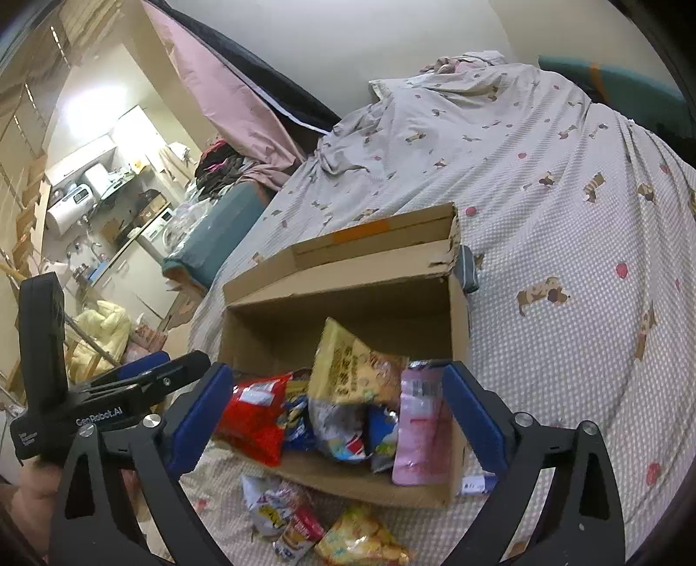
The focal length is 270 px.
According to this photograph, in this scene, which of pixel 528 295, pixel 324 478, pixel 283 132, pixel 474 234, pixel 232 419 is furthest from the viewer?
pixel 283 132

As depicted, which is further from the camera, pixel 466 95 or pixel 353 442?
pixel 466 95

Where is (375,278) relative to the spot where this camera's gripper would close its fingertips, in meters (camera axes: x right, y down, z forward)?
(0.032, -0.046, 0.105)

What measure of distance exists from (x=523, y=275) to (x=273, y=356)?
14.69 inches

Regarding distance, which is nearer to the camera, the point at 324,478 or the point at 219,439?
the point at 324,478

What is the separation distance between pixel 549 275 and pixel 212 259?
66.3cm

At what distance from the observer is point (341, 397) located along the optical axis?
18.7 centimetres

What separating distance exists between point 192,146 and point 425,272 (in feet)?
11.05

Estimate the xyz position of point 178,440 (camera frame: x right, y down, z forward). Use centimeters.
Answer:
(-4.9, 4.6, 6.2)

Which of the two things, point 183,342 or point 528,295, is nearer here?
point 528,295

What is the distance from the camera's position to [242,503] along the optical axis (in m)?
0.26

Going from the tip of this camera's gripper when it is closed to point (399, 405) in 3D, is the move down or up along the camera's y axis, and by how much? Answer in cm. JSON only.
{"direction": "down", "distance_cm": 6.7}

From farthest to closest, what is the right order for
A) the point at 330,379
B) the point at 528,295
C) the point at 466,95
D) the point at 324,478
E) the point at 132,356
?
the point at 132,356 → the point at 466,95 → the point at 528,295 → the point at 324,478 → the point at 330,379

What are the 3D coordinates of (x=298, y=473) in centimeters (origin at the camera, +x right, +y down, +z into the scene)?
(-3.7, 17.7, 21.3)

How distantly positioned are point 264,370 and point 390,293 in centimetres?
23.1

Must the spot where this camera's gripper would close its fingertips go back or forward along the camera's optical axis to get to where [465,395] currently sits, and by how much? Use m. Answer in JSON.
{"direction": "back", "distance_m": 0.042}

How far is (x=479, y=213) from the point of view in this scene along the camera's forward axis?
0.41 metres

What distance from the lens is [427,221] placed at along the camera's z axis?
35.0 centimetres

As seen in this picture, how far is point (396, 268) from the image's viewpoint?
0.25 m

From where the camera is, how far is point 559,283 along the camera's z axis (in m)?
0.25

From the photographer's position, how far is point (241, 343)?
34.1cm

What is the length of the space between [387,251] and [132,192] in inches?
128.80

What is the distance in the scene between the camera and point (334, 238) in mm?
428

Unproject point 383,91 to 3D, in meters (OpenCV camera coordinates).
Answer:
(0.236, -1.022, 1.093)

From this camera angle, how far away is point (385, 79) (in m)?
1.10

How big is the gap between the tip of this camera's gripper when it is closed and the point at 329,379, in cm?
5.8

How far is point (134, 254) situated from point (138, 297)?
1.461 ft
